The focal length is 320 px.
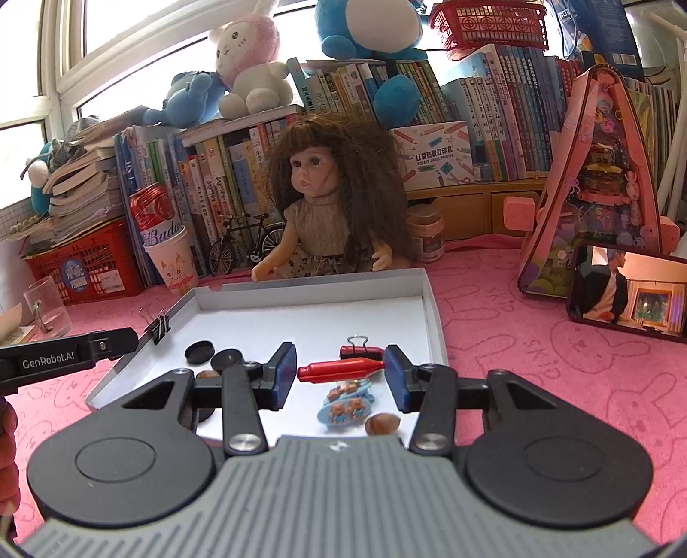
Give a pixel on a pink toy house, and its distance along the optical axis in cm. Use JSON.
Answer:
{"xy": [597, 193], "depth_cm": 23.8}

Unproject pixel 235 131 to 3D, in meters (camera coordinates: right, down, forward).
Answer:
(-0.171, -0.234, 0.474)

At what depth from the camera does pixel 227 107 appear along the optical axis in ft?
1.568

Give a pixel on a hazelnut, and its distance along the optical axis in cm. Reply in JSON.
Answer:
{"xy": [382, 423], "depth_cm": 19.1}

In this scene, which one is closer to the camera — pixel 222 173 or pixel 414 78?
pixel 414 78

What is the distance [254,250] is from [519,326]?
0.413 m

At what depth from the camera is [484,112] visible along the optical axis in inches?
16.16

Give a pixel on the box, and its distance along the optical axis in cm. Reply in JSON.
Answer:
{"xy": [309, 283], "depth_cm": 37.4}

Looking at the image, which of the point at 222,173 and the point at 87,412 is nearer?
the point at 87,412

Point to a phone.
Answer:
(627, 292)

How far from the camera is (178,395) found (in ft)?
0.236

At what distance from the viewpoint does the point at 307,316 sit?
355 millimetres

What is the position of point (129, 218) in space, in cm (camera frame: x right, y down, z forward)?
(-39.0, -10.2, 49.6)

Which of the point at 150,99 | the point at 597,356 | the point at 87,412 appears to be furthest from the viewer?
the point at 150,99

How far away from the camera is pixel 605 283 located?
0.231 metres

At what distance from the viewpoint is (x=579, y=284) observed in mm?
251

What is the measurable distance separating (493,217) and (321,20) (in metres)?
0.431

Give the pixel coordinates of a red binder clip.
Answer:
(361, 351)

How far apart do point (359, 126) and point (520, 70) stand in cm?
32.0

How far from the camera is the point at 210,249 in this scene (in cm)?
54.0

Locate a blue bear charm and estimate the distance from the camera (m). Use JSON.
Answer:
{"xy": [346, 408], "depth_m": 0.213}

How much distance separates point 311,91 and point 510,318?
1.441 feet

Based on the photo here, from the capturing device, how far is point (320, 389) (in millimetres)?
251
